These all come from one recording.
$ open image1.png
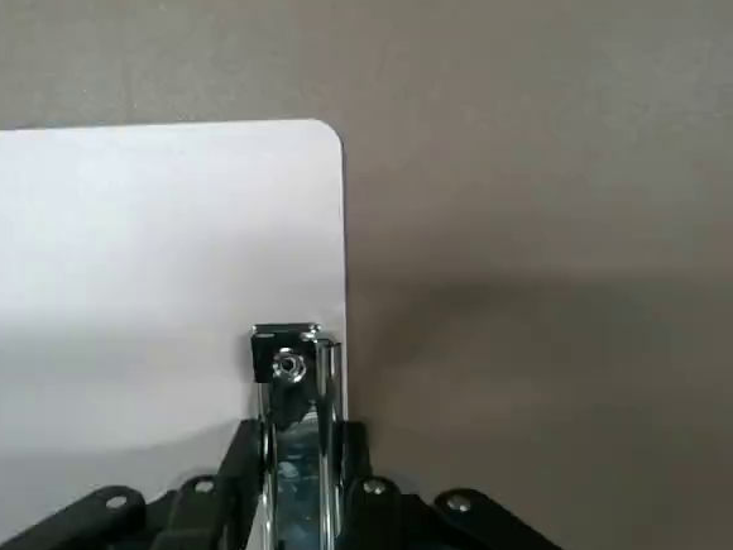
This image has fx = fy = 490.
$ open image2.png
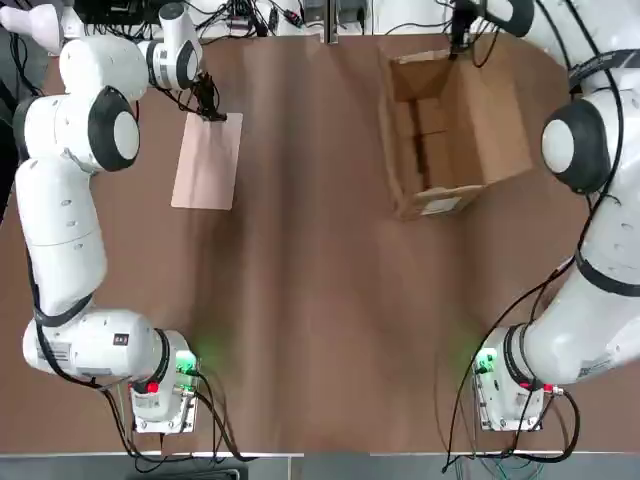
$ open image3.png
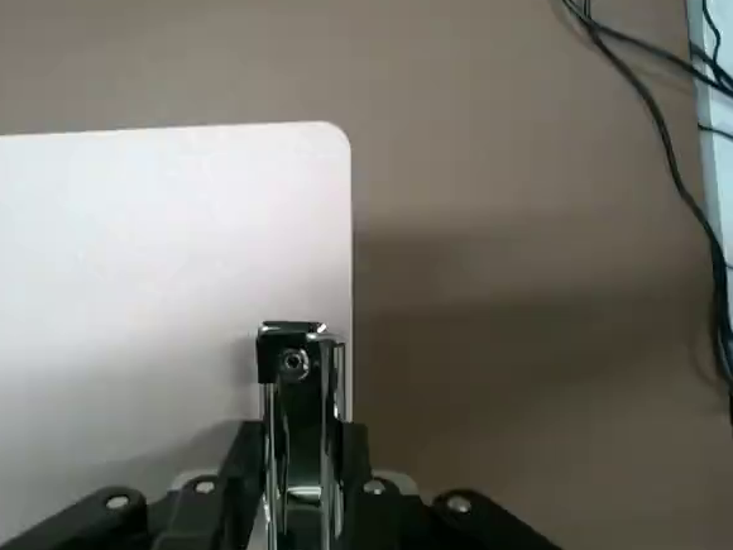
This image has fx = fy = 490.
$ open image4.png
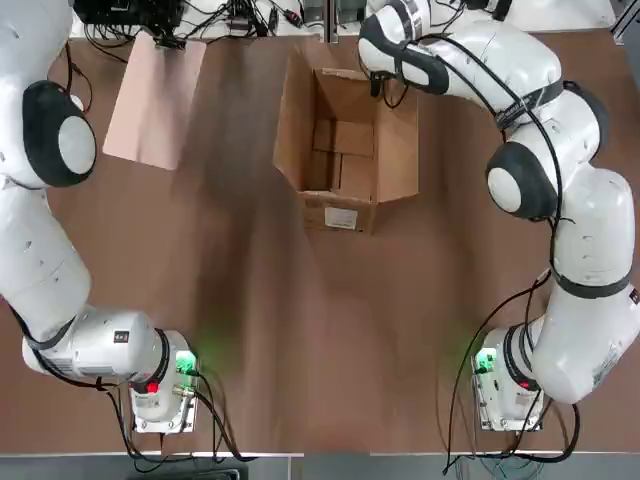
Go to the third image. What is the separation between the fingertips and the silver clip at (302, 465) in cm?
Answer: 1.3
